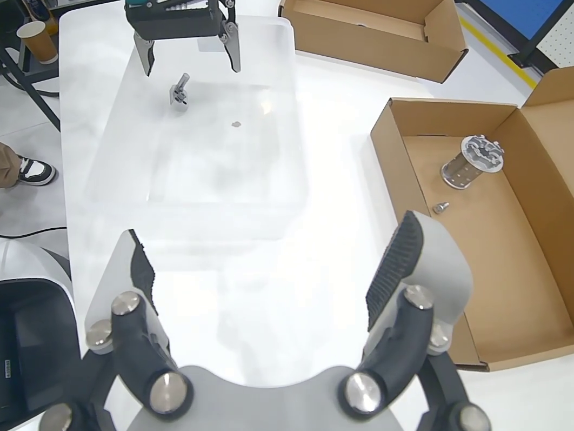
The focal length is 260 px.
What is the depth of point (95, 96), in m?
0.382
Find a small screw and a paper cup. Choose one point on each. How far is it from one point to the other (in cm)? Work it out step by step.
Small screw: at (441, 207), depth ≈ 33.6 cm
Paper cup: at (41, 41), depth ≈ 67.2 cm
Offset across the image ≈ 99.9 cm
Depth offset = 67.2 − 33.6 = 33.6 cm
Distance = √(offset across the image² + depth offset²) = √(99.9² + 33.6²) = 105.4 cm
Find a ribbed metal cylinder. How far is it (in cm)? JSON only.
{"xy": [473, 161], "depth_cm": 31.7}
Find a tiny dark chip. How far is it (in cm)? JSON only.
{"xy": [235, 124], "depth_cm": 38.2}
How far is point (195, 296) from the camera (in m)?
0.274
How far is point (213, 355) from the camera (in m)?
0.251
